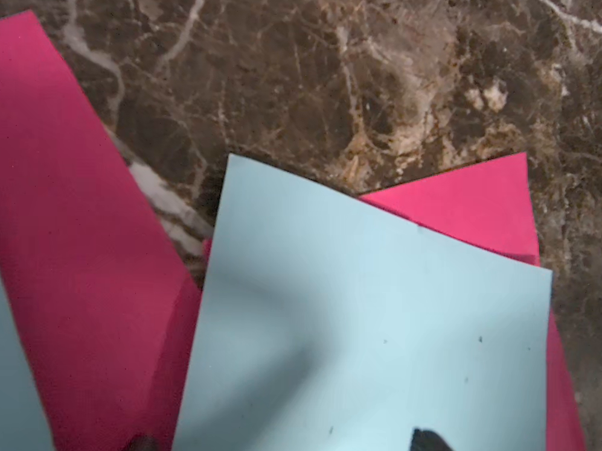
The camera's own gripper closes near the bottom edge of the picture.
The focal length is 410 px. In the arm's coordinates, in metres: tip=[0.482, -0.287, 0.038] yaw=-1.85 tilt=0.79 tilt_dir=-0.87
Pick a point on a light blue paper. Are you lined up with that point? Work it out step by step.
Light blue paper: pixel (371, 329)
Spot straight below the gripper: (251, 429)
Error right in the picture ≈ 0.042 m
Error up in the picture ≈ 0.023 m
Picture right, in the arm's axes = (cos(yaw), sin(yaw)) = (cos(-1.85), sin(-1.85)) = (-0.276, -0.961)
Picture up, in the arm's axes = (-sin(yaw), cos(yaw)) = (0.961, -0.276)
Move = error right × picture right + error up × picture up = 0.042 × (-0.276, -0.961) + 0.023 × (0.961, -0.276) = (0.011, -0.047) m
New position = tip + move = (0.482, -0.287) + (0.011, -0.047) = (0.493, -0.334) m
Distance to move = √(0.011² + (-0.047)²) = 0.048 m
Lined up (within 0.02 m)? 0.048 ≥ 0.02, so no
